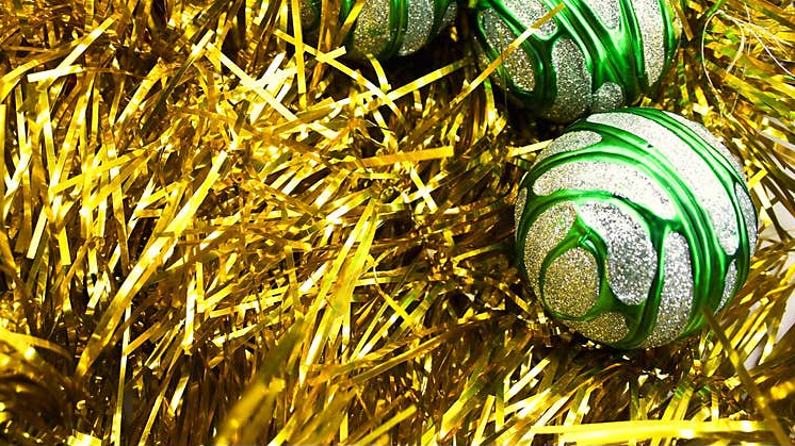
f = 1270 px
[request] From this photo, how wide is the christmas ornament at <634, 227>, in cm? Return JSON.
[reply] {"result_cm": 6.0}
